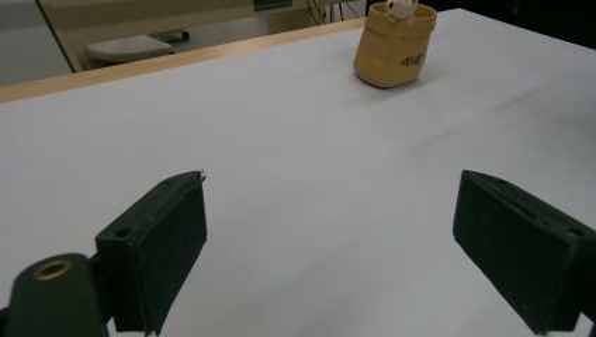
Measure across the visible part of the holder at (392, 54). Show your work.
Actual size ≈ 7.6 cm
Edges: (361, 33), (426, 52)
Size in pixels = √((426 - 361)² + (52 - 33)²) = 68 px
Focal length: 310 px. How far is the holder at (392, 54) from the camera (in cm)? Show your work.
Distance from the camera = focal length × actual size / size in pixels = 310 × 7.6 / 68 = 34.6 cm
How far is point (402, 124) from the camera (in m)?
0.306
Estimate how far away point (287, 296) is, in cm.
17.5
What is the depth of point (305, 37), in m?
0.530
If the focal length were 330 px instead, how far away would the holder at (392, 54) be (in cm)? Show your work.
Distance from the camera = focal length × actual size / size in pixels = 330 × 7.6 / 68 = 36.9 cm
